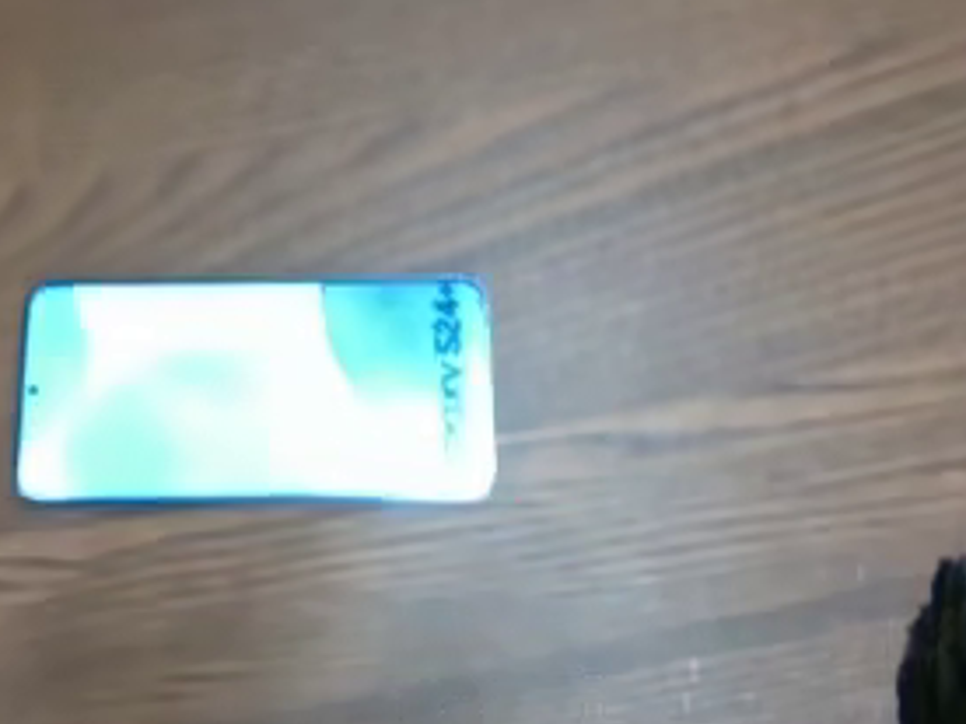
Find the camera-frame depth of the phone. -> 38.3 centimetres
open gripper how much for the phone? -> 7.4 centimetres
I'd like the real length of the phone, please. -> 16.0 centimetres
